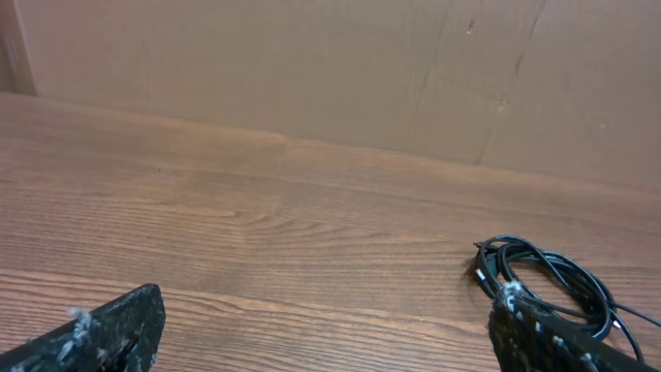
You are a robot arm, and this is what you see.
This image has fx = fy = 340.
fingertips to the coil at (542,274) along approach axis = 0.230 m
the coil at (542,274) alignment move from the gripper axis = right 0.243 m and down 0.187 m
